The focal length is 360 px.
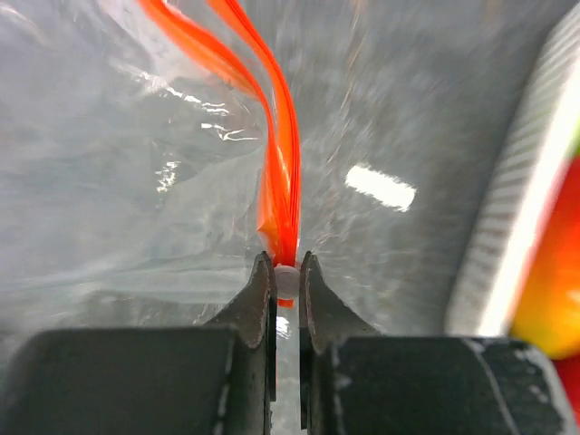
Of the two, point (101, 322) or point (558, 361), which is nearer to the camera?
point (558, 361)

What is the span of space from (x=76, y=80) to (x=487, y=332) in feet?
1.04

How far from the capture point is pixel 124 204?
0.26 m

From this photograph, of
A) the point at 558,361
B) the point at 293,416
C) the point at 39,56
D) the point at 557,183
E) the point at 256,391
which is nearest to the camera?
the point at 256,391

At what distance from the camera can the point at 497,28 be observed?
0.866 feet

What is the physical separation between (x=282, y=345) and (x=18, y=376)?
40 millimetres

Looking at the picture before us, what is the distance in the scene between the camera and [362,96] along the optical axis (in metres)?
0.26

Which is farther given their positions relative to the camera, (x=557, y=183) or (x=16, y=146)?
(x=16, y=146)

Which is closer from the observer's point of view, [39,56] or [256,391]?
[256,391]

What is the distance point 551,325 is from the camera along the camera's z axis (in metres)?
0.18

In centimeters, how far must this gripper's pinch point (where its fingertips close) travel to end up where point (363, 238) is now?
13.3

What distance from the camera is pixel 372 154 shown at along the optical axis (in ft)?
0.88

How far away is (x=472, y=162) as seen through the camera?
26.9cm

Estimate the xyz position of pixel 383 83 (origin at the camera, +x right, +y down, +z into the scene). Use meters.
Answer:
(0.066, -0.101, 0.264)

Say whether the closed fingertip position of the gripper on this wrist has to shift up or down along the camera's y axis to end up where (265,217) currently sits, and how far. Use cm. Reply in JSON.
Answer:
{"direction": "up", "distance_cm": 1.9}

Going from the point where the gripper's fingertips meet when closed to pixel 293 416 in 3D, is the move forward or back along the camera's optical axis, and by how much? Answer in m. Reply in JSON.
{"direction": "back", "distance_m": 0.048}

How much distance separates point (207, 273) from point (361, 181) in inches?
5.32

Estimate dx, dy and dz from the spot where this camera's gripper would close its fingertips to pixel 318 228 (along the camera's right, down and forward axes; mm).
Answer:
(19, -11, 120)

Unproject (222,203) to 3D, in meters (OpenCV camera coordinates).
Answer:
(-0.055, -0.012, 0.266)

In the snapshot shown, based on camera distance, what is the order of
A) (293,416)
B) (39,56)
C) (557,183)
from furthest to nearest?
(39,56), (557,183), (293,416)

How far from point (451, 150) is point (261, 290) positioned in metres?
0.22

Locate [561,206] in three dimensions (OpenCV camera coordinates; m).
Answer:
(0.135, -0.006, 0.179)

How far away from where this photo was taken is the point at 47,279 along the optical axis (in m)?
0.27

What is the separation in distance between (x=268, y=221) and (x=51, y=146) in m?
0.22

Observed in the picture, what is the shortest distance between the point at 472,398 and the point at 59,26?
33.2 cm

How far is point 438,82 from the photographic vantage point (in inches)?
10.44

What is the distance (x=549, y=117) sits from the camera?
19.3cm
